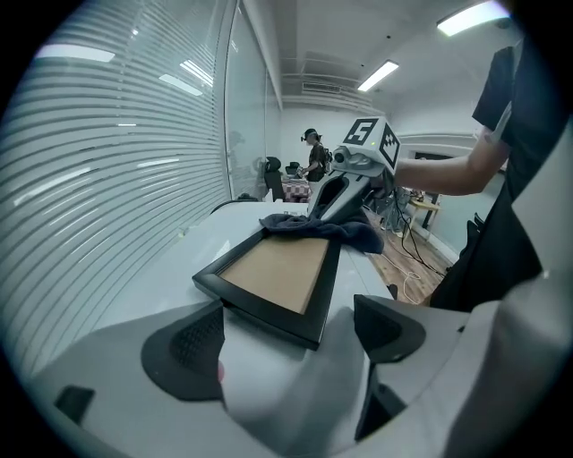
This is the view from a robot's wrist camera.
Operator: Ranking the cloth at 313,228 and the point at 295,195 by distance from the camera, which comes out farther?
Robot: The point at 295,195.
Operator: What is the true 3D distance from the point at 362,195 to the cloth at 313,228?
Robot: 0.085 m.
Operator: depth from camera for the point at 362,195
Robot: 0.176 m.
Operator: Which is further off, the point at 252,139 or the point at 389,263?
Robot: The point at 389,263.
